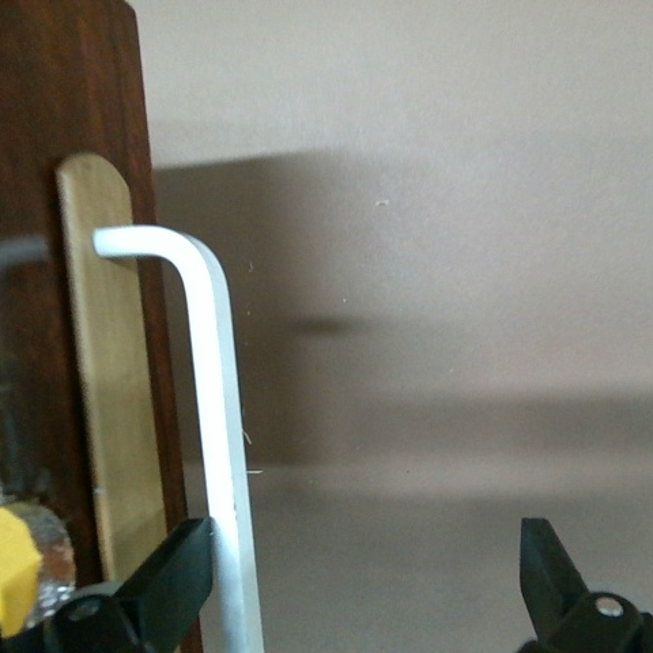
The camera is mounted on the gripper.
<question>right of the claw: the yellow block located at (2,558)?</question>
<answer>no</answer>
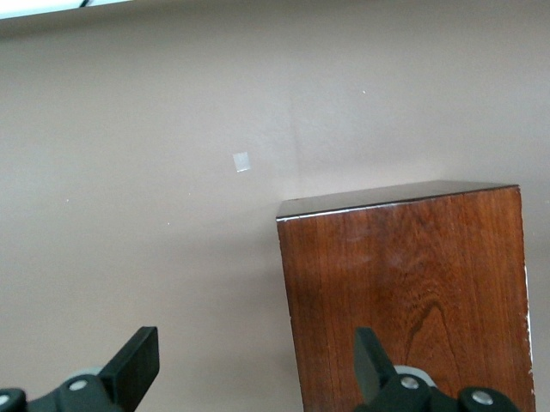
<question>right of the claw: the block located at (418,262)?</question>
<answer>yes</answer>
